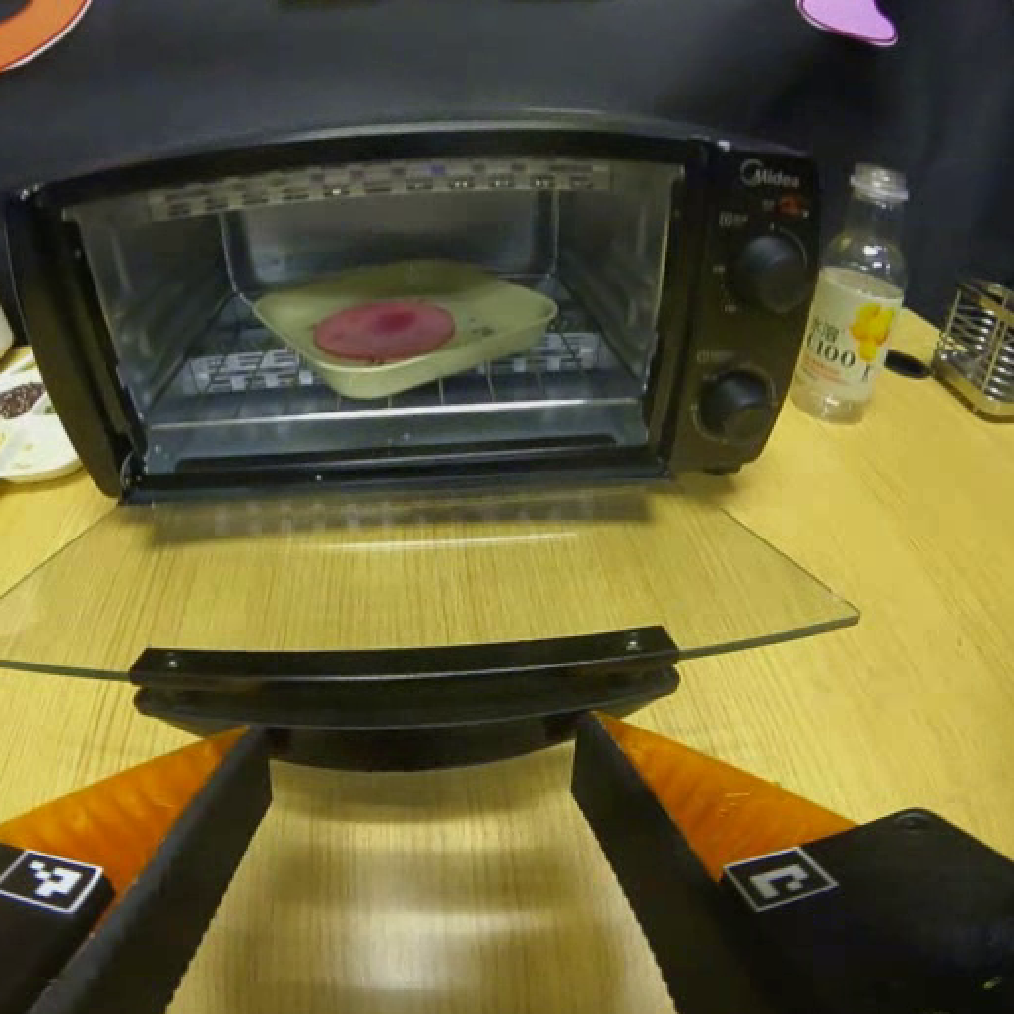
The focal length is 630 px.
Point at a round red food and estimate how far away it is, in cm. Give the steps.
Position in the image: (386, 331)
Opposite edges: (314, 330), (453, 330)
Apparent size = 453 - 314 = 139 px
True size ≈ 7.5 cm
Distance = focal length × true size / apparent size = 630 × 7.5 / 139 = 34.0 cm
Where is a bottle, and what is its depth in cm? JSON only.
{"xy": [859, 292], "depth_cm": 28.6}
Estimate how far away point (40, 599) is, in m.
0.257
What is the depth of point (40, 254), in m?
0.199
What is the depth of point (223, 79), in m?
0.428
